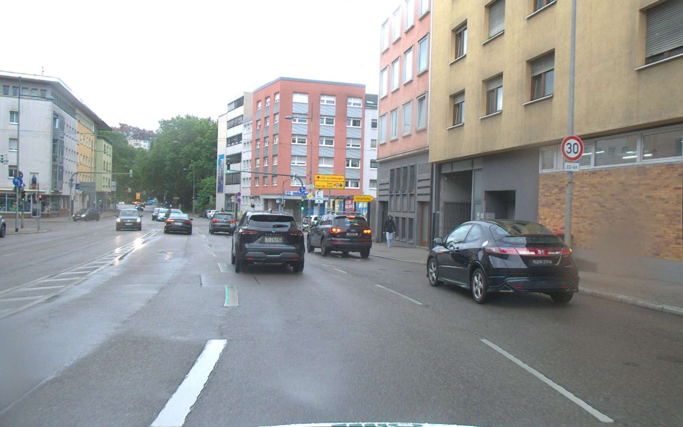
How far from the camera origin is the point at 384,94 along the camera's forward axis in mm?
36902

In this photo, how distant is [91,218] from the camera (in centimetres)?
6728

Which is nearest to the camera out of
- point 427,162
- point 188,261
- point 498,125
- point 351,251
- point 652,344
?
point 652,344

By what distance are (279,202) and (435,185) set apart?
52.9 metres

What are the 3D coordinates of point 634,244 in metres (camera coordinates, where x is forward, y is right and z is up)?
(14.59, 7.30, -0.84)

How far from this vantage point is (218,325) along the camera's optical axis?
7847 mm

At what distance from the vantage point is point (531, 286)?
9354mm

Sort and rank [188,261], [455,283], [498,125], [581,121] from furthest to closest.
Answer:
[498,125] > [188,261] > [581,121] > [455,283]

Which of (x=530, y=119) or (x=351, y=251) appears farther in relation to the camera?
(x=351, y=251)

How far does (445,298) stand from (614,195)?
710 cm

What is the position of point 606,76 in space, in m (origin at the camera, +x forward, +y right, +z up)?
(15.13, 6.83, 3.35)

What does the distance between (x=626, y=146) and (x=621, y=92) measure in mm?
3583

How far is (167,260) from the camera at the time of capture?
18.6 metres

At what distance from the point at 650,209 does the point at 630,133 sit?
201cm

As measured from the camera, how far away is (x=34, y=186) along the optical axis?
66380 mm

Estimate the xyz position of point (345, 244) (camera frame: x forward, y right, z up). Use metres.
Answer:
(22.20, -0.04, -1.28)

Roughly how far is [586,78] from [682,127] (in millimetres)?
3392

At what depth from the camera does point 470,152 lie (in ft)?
75.9

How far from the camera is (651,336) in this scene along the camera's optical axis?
24.4ft

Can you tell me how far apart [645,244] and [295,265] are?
8804mm

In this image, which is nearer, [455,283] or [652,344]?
[652,344]

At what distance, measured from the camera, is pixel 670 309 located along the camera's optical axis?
947cm

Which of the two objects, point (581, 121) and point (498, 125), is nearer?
point (581, 121)
